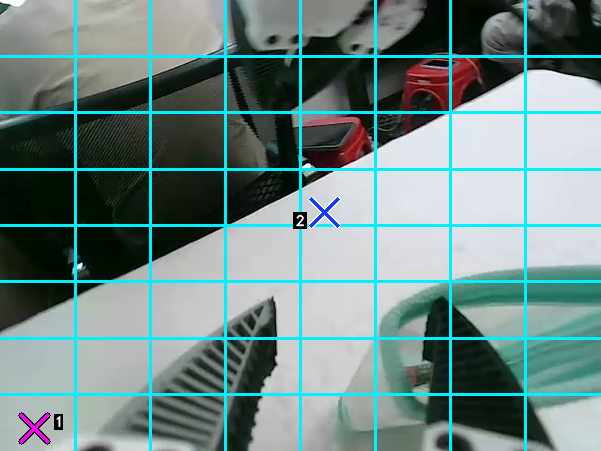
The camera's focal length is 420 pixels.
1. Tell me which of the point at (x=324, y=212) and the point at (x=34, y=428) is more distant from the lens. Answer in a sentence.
It's the point at (x=324, y=212).
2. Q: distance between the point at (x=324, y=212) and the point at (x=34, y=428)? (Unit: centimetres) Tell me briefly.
33.7 cm or so.
